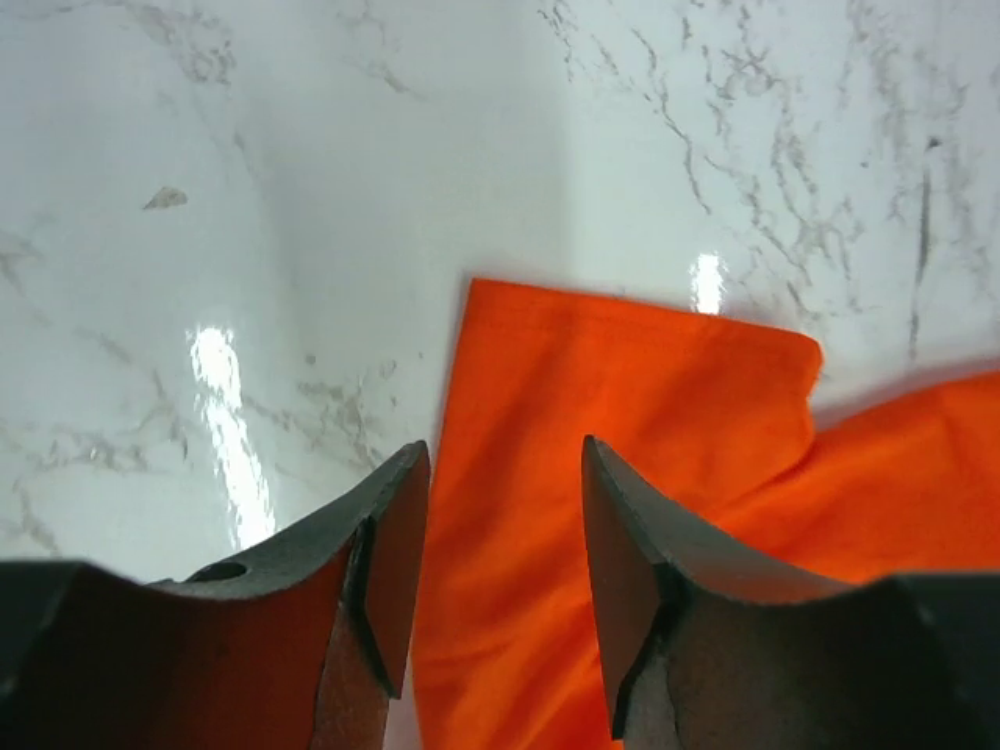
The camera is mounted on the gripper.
Prompt: sideways offset the orange cloth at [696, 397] vs gripper
Answer in mm.
Response: The lateral move that lines the hand up with the orange cloth is 75 millimetres to the right.

Prompt: find the forward offset of the orange cloth from the fingertips along the tool axis
Answer in mm.
Response: The fingertips would draw level with the orange cloth after a forward move of 66 millimetres.

